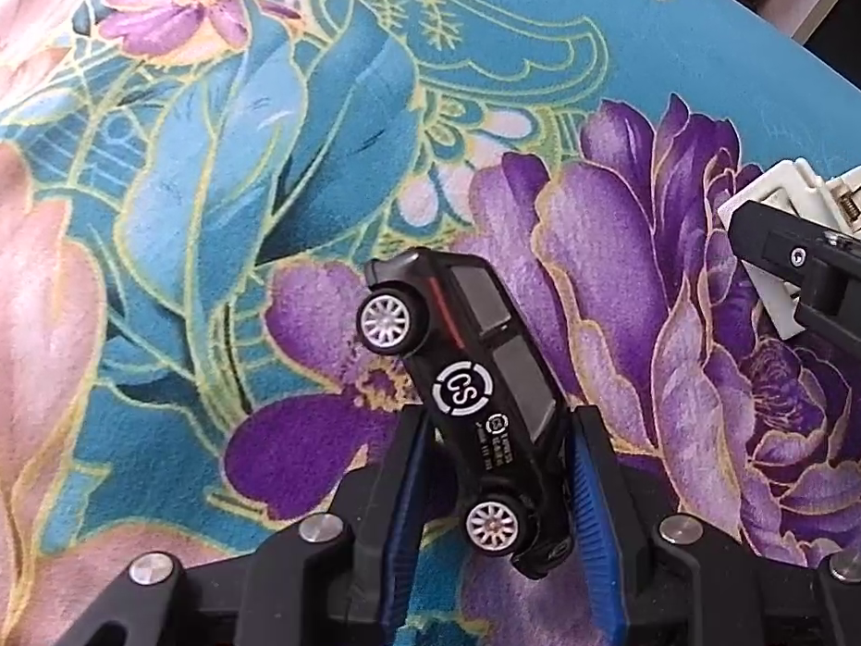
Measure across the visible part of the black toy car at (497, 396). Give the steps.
Real size ≈ 2.6 cm
Edge pixels: (436, 430), (548, 369)
Size in the image = √((548 − 436)² + (430 − 369)²) = 128 px
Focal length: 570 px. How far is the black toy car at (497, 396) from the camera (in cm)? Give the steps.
Depth = focal length × real size / size in the image = 570 × 2.6 / 128 = 11.6 cm
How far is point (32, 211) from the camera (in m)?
0.116
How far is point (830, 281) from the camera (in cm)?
9.8
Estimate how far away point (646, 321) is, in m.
0.158
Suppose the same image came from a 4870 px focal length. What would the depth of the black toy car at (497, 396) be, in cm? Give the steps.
Depth = focal length × real size / size in the image = 4870 × 2.6 / 128 = 98.9 cm
